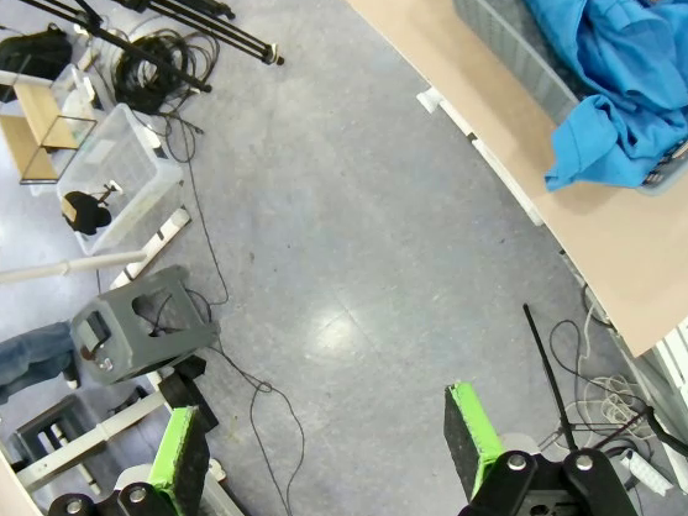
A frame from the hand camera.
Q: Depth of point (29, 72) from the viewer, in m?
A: approx. 1.535 meters
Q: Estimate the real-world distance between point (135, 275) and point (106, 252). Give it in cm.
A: approx. 18.8 centimeters
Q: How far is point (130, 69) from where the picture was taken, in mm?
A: approx. 1617 millimeters
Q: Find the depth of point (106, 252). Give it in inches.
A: approx. 67.6 inches
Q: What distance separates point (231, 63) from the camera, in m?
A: approx. 1.497 meters
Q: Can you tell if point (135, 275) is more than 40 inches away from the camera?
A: yes
